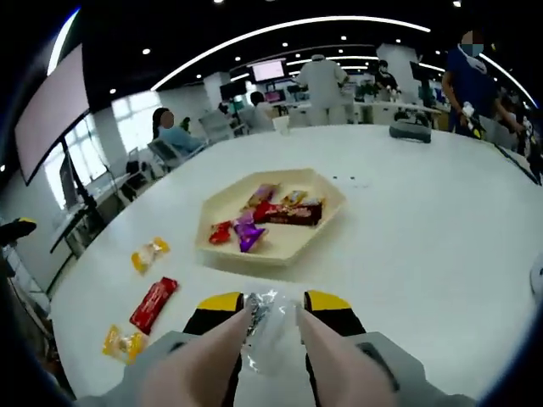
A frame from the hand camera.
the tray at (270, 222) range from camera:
247 mm
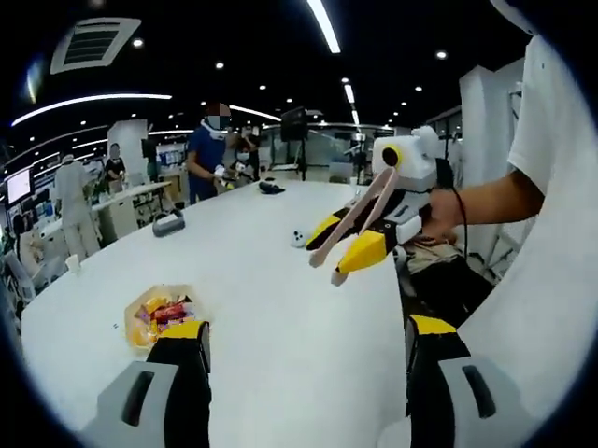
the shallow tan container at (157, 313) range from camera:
302 mm
